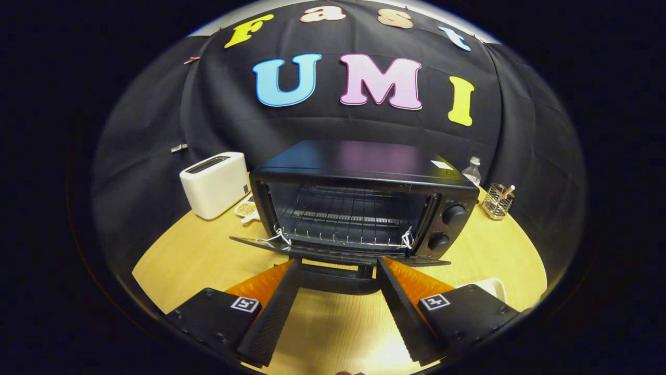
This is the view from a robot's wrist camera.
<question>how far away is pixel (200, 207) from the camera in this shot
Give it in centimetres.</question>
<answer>36.0 centimetres</answer>
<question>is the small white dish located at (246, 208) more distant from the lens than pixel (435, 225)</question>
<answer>yes</answer>
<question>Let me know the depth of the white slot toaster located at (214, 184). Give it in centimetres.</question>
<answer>38.3 centimetres</answer>
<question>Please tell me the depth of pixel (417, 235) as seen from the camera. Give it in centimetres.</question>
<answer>23.6 centimetres</answer>
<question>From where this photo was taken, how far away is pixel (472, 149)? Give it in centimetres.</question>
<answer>66.1 centimetres</answer>
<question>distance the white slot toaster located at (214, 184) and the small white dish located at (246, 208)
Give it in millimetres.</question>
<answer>125 millimetres</answer>
